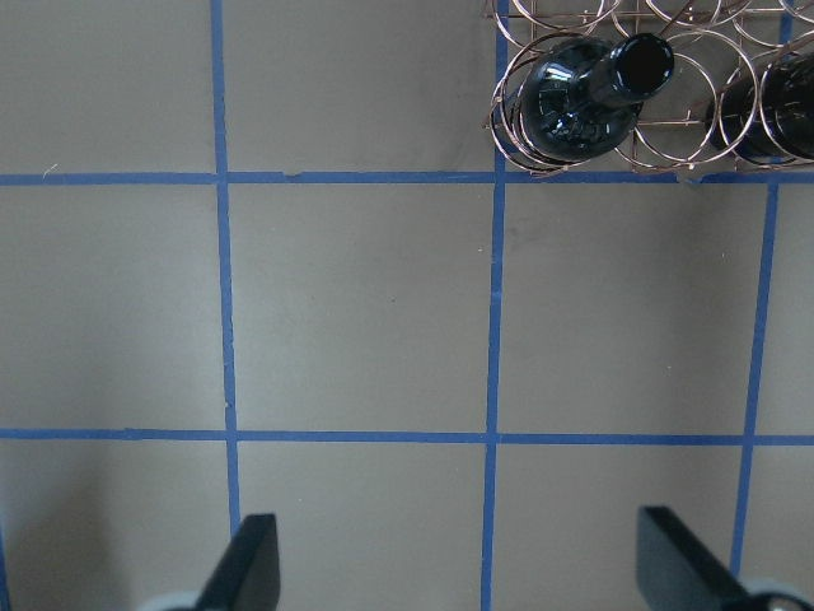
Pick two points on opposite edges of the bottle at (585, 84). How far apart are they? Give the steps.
True size: about 6.5 cm
Opposite edges: (545, 55), (634, 120)
Size in pixels = sqrt((634 - 545)^2 + (120 - 55)^2) = 110 px
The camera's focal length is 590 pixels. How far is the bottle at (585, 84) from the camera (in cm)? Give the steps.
Distance = focal length * true size / size in pixels = 590 * 6.5 / 110 = 34.9 cm
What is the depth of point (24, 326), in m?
0.543
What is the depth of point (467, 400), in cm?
54.6
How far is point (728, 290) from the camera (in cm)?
52.5
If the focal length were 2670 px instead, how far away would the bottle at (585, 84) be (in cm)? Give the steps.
Distance = focal length * true size / size in pixels = 2670 * 6.5 / 110 = 157.8 cm
